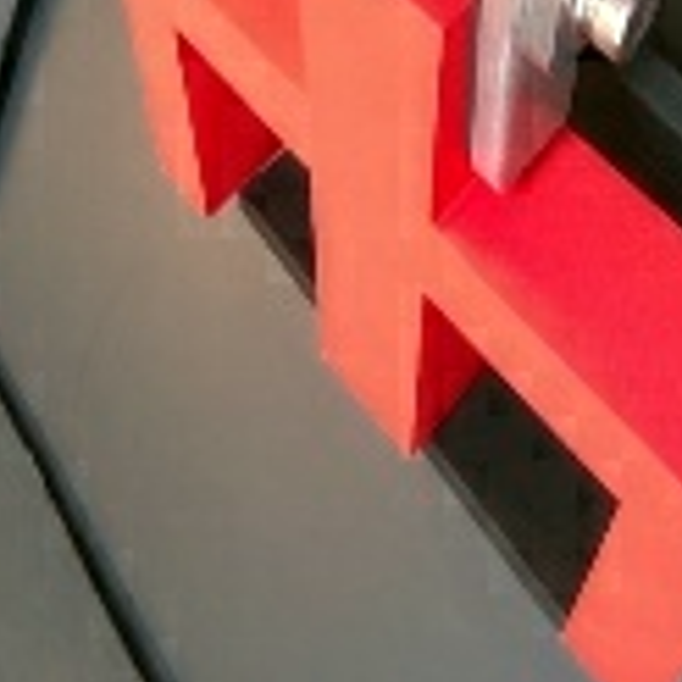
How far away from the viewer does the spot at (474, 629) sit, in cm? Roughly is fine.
24 centimetres

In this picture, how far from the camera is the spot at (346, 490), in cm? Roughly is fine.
27 centimetres

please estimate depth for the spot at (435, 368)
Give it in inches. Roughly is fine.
7 inches

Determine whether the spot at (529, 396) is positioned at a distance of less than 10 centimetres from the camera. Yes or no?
no

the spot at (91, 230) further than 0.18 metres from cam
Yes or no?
yes

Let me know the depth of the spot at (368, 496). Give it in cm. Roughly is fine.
26 centimetres

